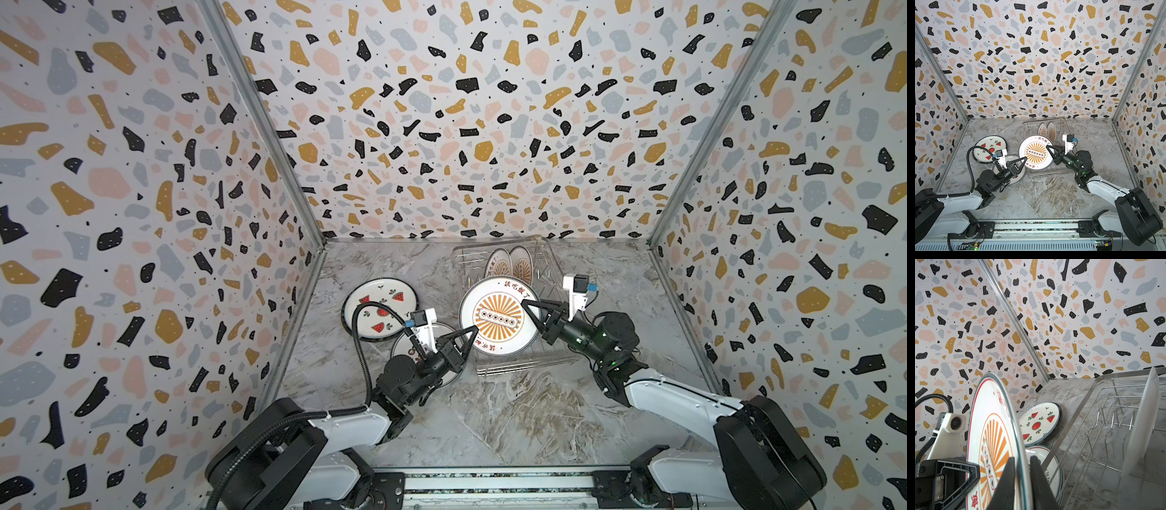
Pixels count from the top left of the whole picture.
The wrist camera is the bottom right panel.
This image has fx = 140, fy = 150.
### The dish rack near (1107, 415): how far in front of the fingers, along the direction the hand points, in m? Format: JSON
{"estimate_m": 0.269}

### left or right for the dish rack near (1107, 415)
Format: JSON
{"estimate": "right"}

